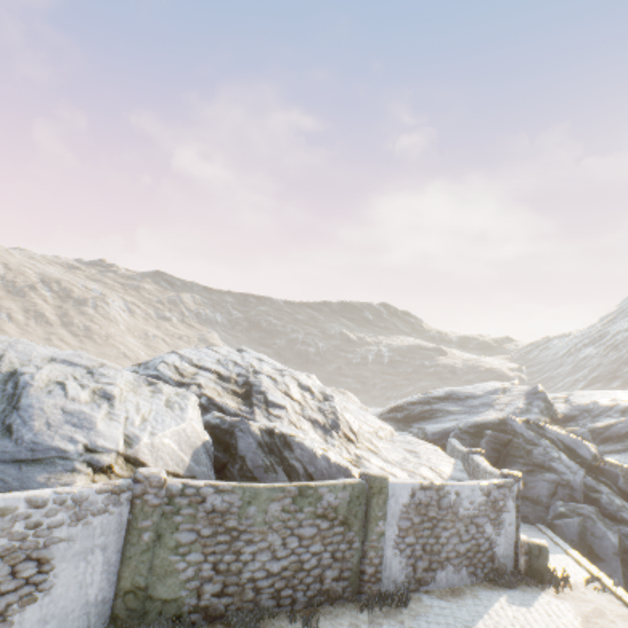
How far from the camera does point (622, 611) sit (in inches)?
622

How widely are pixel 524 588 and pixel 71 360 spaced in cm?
1633

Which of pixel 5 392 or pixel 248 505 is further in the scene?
pixel 5 392

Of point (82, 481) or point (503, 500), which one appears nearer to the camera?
point (82, 481)

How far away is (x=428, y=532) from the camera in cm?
1598

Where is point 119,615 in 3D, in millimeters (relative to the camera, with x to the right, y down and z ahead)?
(-4079, 6323, 11774)

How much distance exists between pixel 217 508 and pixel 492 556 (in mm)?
9673

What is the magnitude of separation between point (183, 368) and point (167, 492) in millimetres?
11117

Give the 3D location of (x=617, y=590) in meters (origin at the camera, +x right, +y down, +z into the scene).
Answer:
(9.76, 8.77, 17.10)

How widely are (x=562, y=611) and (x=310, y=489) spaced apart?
8261mm

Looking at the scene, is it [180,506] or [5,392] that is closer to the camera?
[180,506]

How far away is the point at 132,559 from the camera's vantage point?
11907 millimetres

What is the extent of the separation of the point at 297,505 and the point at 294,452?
10.5ft

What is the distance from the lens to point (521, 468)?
2661 centimetres

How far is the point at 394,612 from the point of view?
14181 millimetres

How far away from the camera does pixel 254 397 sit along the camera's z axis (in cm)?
2235

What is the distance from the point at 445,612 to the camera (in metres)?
14.5

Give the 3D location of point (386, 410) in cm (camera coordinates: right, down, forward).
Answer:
(566, 727, 4035)

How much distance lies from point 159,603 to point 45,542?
2.97 metres

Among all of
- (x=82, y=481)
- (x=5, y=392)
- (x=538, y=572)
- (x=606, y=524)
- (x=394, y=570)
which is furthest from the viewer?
(x=606, y=524)

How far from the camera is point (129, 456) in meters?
13.4

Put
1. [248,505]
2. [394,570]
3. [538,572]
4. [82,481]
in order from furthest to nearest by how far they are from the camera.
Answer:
[538,572] > [394,570] > [248,505] > [82,481]

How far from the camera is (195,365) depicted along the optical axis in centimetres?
2423
